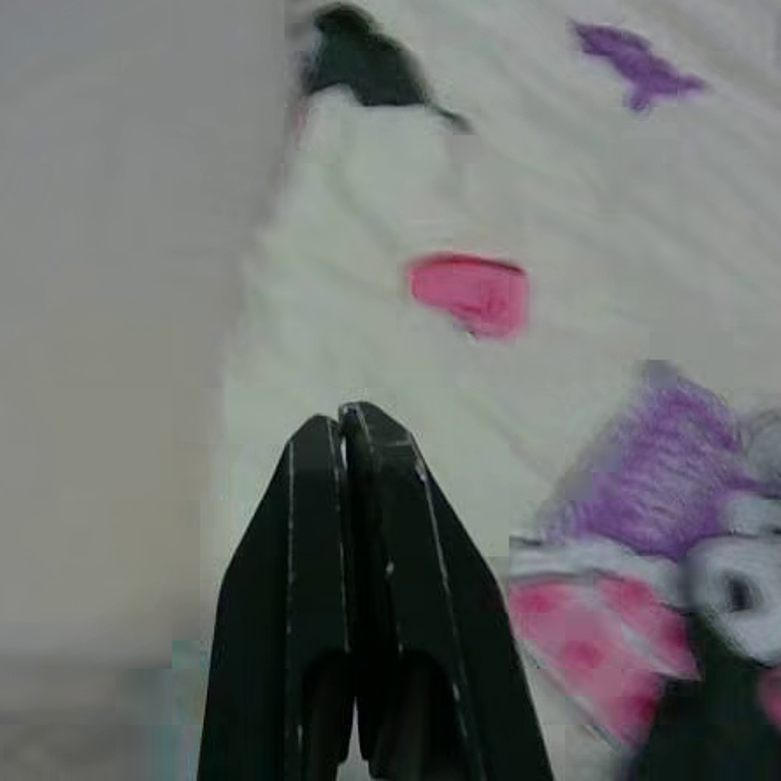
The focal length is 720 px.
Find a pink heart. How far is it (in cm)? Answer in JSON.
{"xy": [469, 288], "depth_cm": 39.6}
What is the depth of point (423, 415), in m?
0.35
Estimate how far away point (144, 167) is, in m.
0.51
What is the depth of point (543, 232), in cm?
42.4
